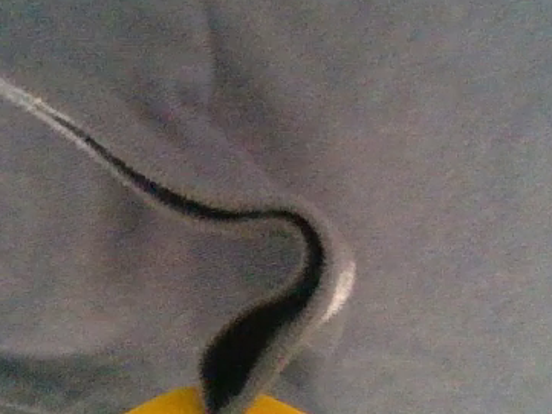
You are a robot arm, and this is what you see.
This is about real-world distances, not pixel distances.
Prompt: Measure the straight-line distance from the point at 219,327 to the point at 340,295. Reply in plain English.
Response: Measured in 3D, the distance from the point at 219,327 to the point at 340,295 is 30 mm.

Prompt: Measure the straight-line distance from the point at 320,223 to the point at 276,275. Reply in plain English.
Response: Measured in 3D, the distance from the point at 320,223 to the point at 276,275 is 16 mm.

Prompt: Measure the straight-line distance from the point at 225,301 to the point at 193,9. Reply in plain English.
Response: Measured in 3D, the distance from the point at 225,301 to the point at 193,9 is 64 mm.

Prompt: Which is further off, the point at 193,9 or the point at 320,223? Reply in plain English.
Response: Between the point at 193,9 and the point at 320,223, the greater distance from the camera belongs to the point at 320,223.

